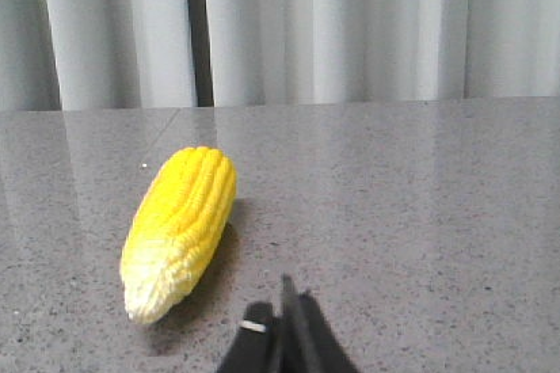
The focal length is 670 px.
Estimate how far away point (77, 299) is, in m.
0.35
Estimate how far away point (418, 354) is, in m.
0.29
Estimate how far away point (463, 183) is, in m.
0.49
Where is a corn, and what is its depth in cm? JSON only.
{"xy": [182, 216], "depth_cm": 34.4}
